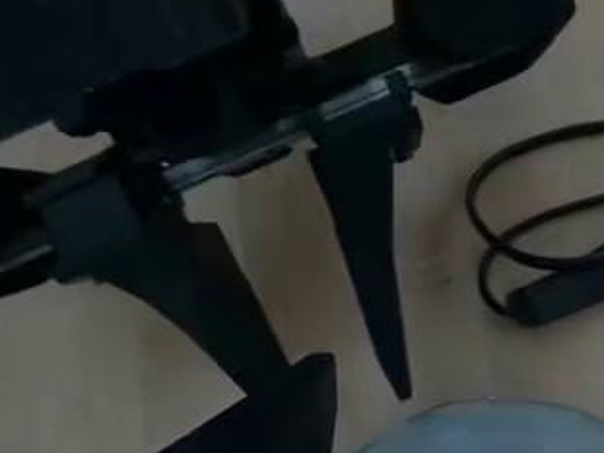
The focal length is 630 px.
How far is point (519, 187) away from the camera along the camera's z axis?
23.6 cm

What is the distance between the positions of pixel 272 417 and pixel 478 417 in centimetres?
2.6

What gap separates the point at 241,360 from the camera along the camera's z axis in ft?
0.531

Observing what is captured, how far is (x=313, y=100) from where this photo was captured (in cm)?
15.6

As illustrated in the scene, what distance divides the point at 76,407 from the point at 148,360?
0.032 meters

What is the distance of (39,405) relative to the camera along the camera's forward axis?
25.9 centimetres

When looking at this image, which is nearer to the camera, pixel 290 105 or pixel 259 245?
pixel 290 105

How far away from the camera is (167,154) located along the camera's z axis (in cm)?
16.3

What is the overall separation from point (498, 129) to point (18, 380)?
0.697 feet

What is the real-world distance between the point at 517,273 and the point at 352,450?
0.089 metres

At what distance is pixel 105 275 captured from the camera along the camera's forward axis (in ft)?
0.534

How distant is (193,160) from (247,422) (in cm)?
10.1

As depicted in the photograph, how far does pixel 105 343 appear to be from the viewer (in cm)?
26.0

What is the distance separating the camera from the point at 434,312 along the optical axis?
229 mm

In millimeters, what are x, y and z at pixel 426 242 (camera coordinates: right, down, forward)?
(48, 6, 239)

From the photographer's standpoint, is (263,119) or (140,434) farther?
(140,434)

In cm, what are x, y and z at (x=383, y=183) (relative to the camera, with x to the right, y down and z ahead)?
(2.0, -1.0, 15.4)

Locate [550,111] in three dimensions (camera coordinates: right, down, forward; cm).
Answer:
(9.9, -4.6, 24.1)

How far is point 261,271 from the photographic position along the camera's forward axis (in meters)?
0.252

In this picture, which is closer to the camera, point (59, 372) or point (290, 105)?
point (290, 105)

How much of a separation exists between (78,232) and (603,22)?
0.703 feet
